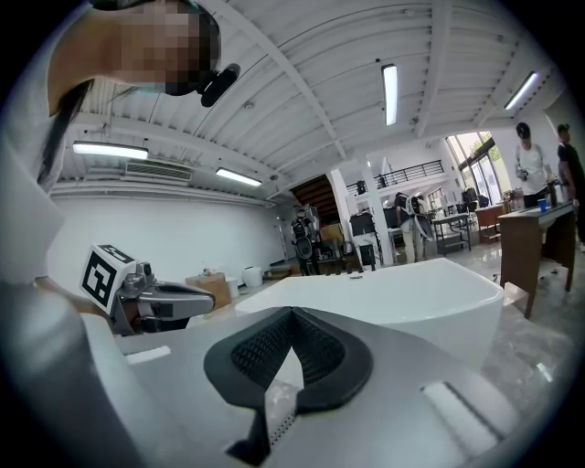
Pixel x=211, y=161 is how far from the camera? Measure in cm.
Roughly 221.9 cm

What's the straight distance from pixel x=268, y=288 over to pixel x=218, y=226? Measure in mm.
Roughly 2784 mm

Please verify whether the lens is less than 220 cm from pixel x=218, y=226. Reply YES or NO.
NO

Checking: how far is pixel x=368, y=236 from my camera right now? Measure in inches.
Roughly 98.1 in

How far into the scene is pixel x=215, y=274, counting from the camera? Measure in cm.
Roughly 234.7 cm

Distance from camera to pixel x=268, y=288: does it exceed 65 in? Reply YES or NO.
NO

